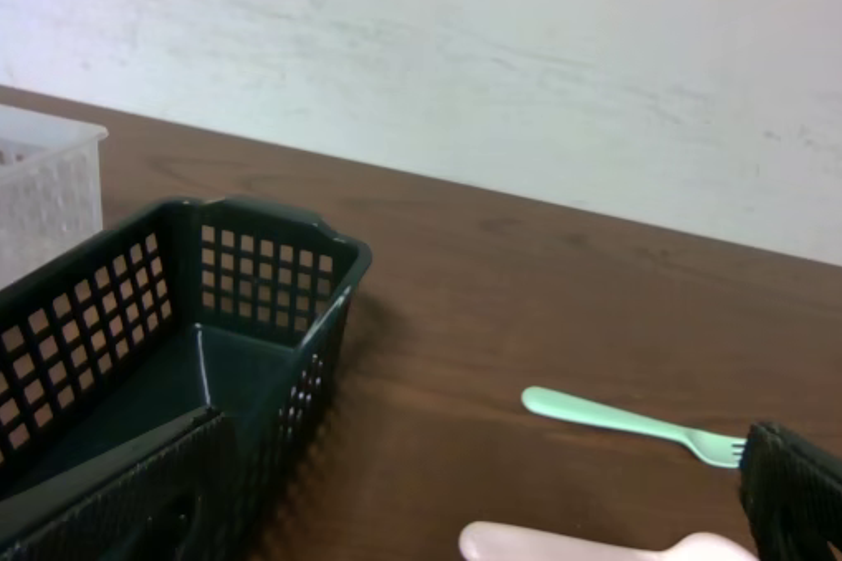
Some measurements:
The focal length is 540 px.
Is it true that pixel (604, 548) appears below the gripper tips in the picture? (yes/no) Yes.
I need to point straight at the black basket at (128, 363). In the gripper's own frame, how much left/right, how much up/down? Move 19.6 cm to the left and 10.1 cm down.
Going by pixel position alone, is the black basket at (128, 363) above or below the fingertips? The black basket at (128, 363) appears above the fingertips in the image.
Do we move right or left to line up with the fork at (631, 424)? Right, judging by the image.
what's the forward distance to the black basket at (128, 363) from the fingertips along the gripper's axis Something like 16.9 cm.
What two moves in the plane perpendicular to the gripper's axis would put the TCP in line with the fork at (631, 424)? The in-plane displacement from the gripper axis to the fork at (631, 424) amounts to 9.2 cm to the right and 16.7 cm down.
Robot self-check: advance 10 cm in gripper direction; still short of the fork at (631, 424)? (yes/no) Yes
